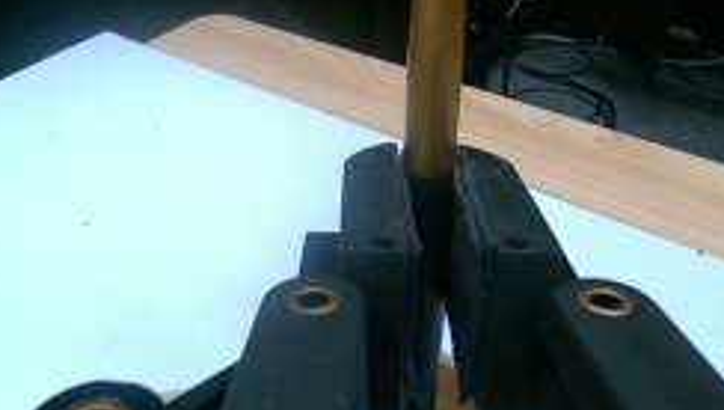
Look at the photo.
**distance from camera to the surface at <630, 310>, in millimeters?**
~70mm.

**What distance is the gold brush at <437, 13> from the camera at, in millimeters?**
~93mm.

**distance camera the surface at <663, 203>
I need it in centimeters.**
~32.2cm.

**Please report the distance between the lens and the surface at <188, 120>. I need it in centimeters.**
~36.5cm.

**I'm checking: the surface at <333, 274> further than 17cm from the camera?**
No.

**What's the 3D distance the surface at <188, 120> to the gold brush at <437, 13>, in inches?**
~11.6in.

